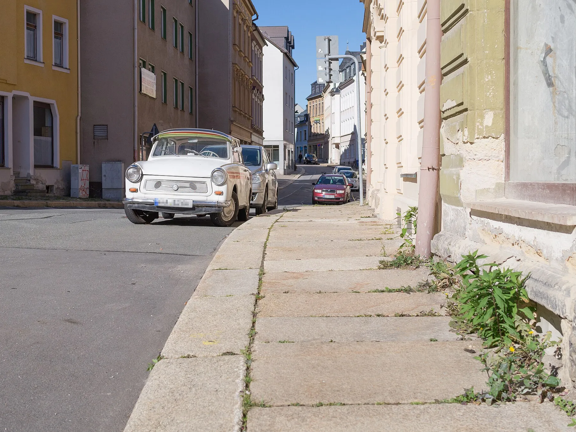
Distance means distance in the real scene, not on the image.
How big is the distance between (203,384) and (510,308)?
1.79 metres

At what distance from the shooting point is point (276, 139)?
7555cm

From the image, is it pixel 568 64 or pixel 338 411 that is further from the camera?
pixel 568 64

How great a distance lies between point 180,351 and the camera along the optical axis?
13.0 ft

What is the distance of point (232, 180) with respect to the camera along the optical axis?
41.9 ft

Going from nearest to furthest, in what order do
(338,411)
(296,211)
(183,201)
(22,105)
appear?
1. (338,411)
2. (183,201)
3. (296,211)
4. (22,105)

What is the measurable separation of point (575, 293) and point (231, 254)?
506 cm

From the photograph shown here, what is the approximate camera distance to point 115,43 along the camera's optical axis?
91.5ft

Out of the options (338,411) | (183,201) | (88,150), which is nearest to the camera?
(338,411)

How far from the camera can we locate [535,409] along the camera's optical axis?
3.08 meters

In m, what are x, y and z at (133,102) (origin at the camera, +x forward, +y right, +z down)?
(27.85, -6.26, -4.62)

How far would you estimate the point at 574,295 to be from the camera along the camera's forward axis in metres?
3.32

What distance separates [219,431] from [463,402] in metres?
1.14

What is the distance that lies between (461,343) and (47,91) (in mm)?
23050

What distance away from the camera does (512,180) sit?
17.5 feet

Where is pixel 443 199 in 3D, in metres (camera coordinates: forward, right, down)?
(6.37, 1.44, -0.16)

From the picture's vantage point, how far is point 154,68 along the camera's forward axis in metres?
31.0

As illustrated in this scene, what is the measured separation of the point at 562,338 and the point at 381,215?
1037 cm

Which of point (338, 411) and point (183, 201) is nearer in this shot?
point (338, 411)

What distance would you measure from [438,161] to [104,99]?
76.5 feet

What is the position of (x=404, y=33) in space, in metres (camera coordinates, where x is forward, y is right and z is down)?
(10.90, 1.85, -2.89)

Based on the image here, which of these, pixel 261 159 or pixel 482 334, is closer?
pixel 482 334

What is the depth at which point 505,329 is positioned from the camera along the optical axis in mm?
3917
